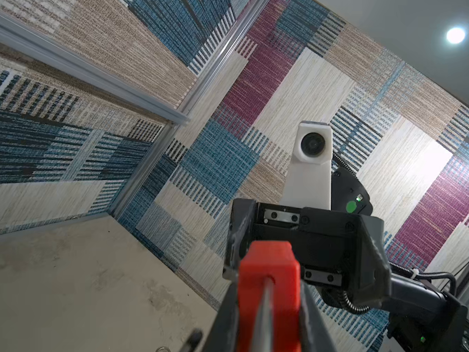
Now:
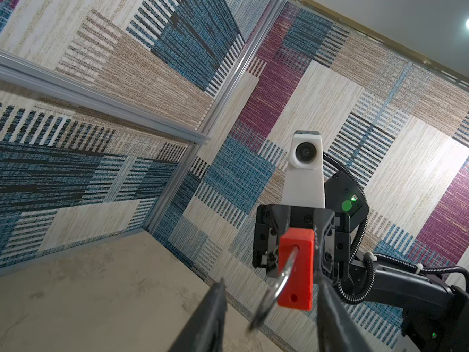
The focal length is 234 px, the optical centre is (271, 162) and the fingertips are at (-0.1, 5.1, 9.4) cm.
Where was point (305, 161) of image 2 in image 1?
[312, 155]
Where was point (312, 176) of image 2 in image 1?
[318, 171]
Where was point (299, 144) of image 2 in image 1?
[305, 134]
